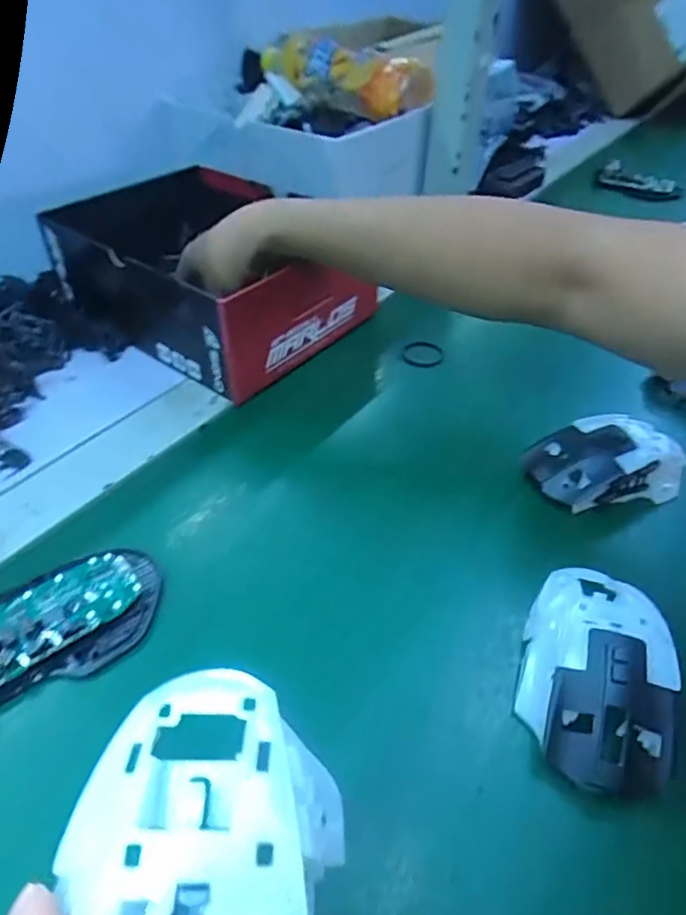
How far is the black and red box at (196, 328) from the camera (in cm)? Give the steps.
Edges: (38, 216), (377, 308)
True size ≈ 32.0 cm
Size in the image = sqrt((377 - 38)^2 + (308 - 216)^2) = 351 px
Focal length ≈ 580 px
Depth = focal length * true size / size in the image = 580 * 32.0 / 351 = 52.9 cm
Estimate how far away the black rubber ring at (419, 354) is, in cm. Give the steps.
Edges: (400, 354), (444, 354)
True size ≈ 3.8 cm
Size in the image = 444 - 400 = 44 px
Depth = focal length * true size / size in the image = 580 * 3.8 / 44 = 50.1 cm
